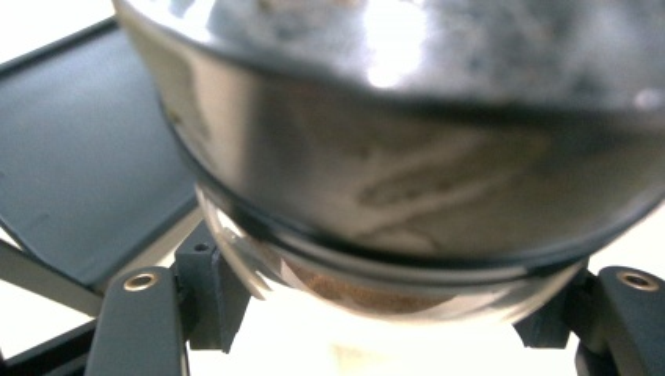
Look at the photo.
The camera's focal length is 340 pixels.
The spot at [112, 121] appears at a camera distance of 9.9 in.
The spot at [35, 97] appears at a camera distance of 10.1 in.
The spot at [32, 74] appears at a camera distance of 10.7 in.
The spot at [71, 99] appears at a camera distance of 10.2 in.
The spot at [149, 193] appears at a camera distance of 8.7 in.
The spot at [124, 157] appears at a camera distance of 9.2 in.
